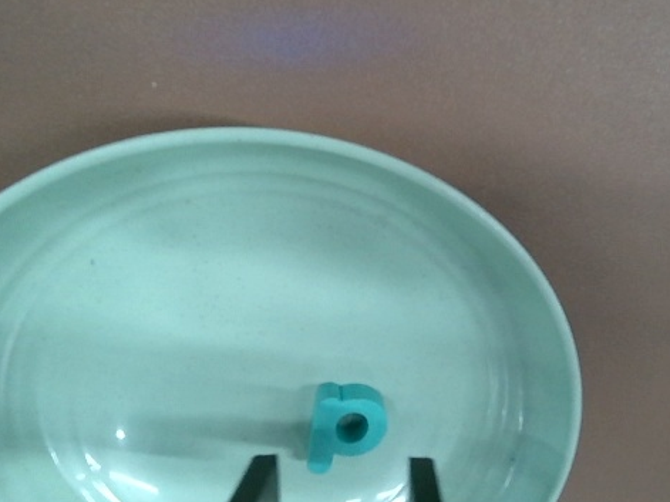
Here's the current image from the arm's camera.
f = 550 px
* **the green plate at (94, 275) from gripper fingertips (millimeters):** 95
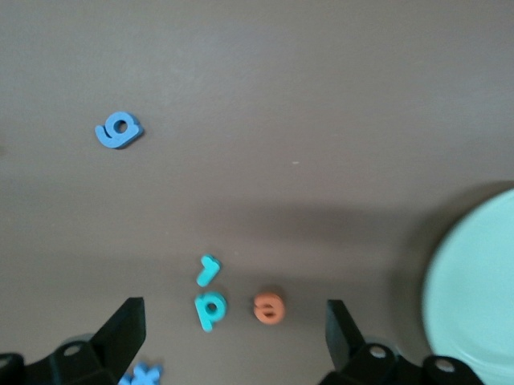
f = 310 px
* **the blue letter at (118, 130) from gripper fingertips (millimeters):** 177
